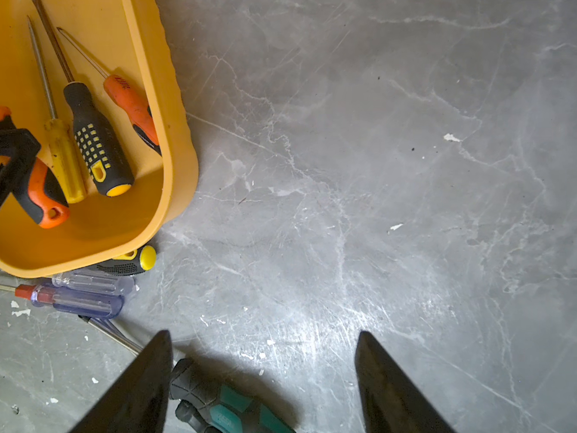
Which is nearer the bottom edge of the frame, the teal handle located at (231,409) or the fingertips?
the teal handle located at (231,409)
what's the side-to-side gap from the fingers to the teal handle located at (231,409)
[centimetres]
left 1.8 cm
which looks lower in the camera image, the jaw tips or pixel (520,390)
pixel (520,390)
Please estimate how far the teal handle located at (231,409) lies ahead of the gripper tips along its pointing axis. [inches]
roughly 2.4 in
